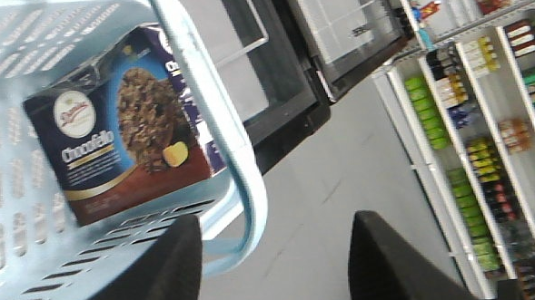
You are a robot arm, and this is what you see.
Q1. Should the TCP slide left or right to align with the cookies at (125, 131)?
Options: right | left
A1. left

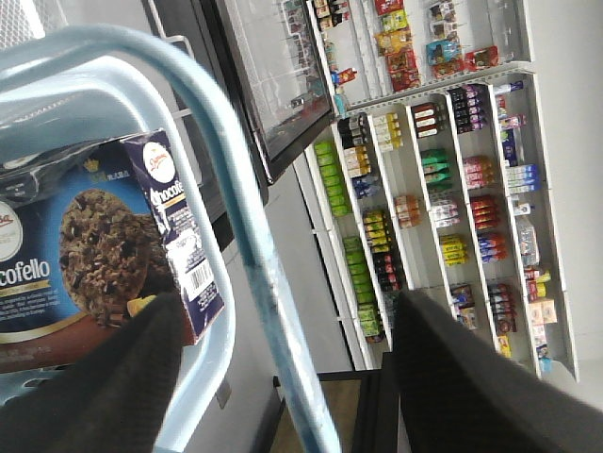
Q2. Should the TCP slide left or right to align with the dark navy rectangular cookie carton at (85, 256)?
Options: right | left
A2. left

